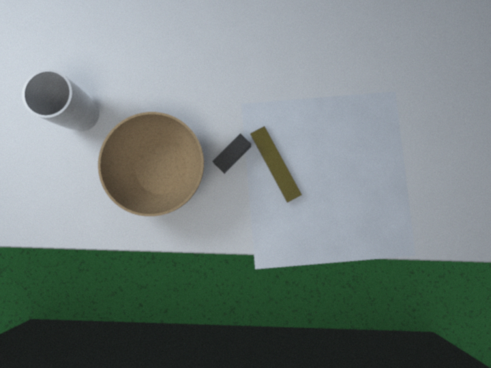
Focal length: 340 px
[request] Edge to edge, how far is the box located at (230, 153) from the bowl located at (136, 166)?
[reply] approximately 2.0 cm
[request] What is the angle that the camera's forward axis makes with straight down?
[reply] approximately 5 deg
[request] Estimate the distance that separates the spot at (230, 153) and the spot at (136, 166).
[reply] approximately 16.4 cm
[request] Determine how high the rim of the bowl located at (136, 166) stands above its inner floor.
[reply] approximately 6.6 cm
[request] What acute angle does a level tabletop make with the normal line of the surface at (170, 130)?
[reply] approximately 32 deg
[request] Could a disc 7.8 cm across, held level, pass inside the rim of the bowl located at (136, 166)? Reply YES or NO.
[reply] YES
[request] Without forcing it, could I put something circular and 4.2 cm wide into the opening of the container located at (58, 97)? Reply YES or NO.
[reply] YES
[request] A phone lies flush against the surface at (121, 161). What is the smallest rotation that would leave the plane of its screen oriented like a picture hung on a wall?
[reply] approximately 35 deg
